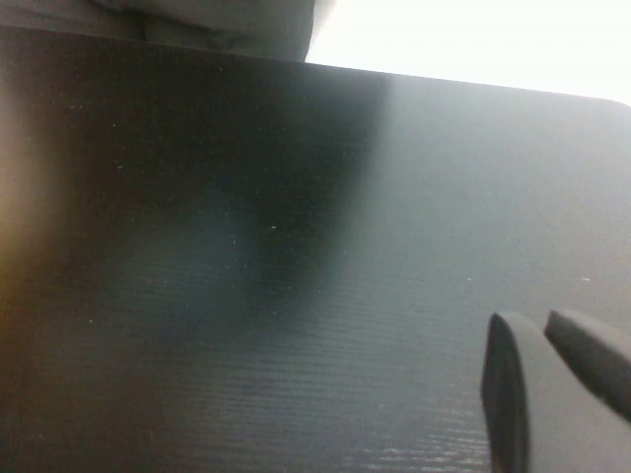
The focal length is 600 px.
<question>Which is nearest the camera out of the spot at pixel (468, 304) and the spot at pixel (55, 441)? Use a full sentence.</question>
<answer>Of the spot at pixel (468, 304) and the spot at pixel (55, 441), the camera is closer to the spot at pixel (55, 441).</answer>
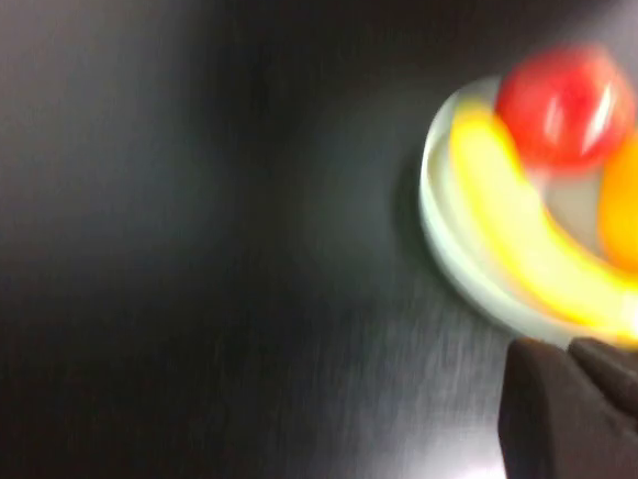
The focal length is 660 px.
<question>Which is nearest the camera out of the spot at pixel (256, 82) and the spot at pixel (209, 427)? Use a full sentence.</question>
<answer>Of the spot at pixel (256, 82) and the spot at pixel (209, 427), the camera is closer to the spot at pixel (209, 427).</answer>
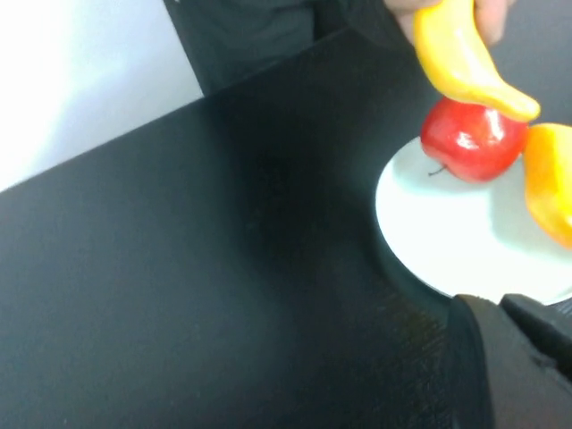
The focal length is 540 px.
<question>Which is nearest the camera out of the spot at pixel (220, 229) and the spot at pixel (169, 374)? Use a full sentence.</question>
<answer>Of the spot at pixel (220, 229) and the spot at pixel (169, 374), the camera is closer to the spot at pixel (169, 374).</answer>
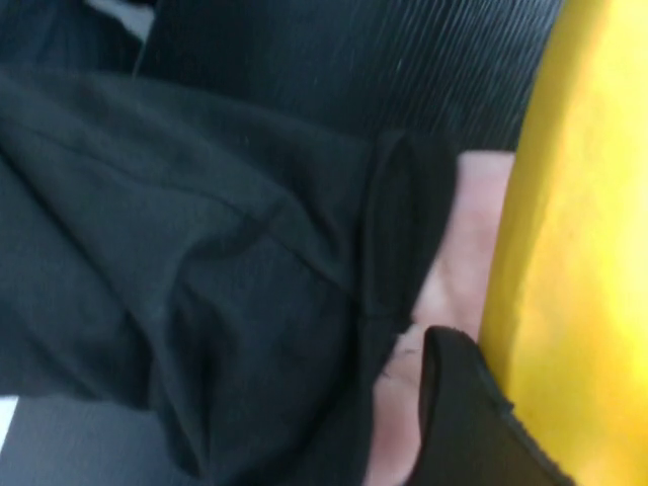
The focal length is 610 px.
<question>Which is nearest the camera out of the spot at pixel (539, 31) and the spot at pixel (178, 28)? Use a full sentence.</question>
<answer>Of the spot at pixel (539, 31) and the spot at pixel (178, 28), the camera is closer to the spot at pixel (539, 31).</answer>
